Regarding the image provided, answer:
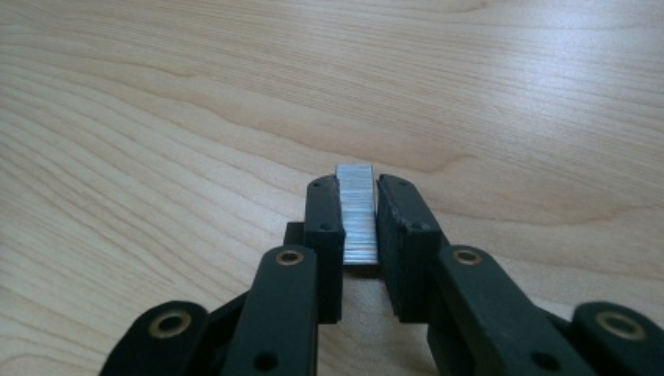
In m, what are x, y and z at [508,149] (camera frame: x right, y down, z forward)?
(0.064, -0.014, 0.122)

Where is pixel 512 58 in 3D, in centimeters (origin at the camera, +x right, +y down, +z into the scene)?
(7.9, -5.6, 14.6)

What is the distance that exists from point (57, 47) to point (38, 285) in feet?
0.503

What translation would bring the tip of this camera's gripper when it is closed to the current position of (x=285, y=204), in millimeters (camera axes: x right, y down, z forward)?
(-25, -3, 10)

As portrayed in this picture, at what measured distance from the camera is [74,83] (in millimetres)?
178

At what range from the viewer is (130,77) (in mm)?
174

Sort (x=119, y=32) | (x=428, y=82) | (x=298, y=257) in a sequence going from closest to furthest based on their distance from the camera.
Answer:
(x=298, y=257) → (x=428, y=82) → (x=119, y=32)

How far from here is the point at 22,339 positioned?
10.9cm

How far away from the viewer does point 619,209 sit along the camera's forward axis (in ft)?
0.347

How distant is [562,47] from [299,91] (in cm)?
11.6

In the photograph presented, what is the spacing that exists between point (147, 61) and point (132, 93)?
2.3cm

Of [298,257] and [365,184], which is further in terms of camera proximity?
[365,184]

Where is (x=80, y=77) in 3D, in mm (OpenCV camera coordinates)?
(-133, -59, 180)

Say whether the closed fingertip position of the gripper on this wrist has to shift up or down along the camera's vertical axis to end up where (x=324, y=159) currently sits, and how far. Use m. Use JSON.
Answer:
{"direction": "up", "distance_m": 0.020}

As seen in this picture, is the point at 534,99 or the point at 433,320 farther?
the point at 534,99

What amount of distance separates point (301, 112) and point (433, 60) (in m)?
0.064

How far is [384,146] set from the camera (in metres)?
0.130

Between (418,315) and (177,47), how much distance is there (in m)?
0.181

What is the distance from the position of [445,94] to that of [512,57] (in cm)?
3.7

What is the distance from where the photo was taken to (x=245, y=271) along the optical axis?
111mm

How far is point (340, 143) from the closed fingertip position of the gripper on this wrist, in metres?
0.034

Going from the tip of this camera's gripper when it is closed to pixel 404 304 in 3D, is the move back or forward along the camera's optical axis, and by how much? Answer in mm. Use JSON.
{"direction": "back", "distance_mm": 36}

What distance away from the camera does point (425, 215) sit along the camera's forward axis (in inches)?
3.05

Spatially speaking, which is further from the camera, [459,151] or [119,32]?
[119,32]

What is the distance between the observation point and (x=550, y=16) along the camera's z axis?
15.7 cm

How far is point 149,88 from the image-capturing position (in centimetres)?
16.7

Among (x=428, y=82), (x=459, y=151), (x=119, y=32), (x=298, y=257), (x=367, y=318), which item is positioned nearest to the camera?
(x=298, y=257)
